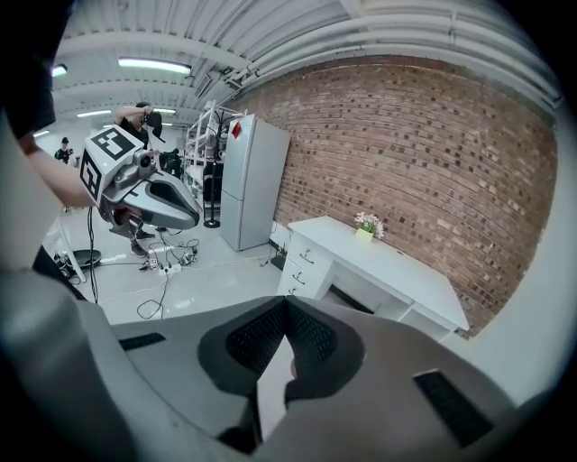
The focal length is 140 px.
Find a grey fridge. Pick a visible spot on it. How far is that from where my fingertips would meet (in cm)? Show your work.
Where the fingertips would meet: pixel (279, 294), depth ≈ 10.7 cm
Grey fridge: pixel (252, 186), depth ≈ 143.5 cm
Forward = object depth - fingertip depth = 143.5 - 10.7 = 132.8 cm
Right of the fingertips ≈ -37.5 cm
Down from the fingertips ≈ -53.0 cm
Total distance = √(forward² + right² + down²) = √(132.8² + (-37.5)² + (-53.0)²) = 147.8 cm
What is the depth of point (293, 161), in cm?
159.8
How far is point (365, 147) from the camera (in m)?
1.016
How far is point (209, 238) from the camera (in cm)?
183.5
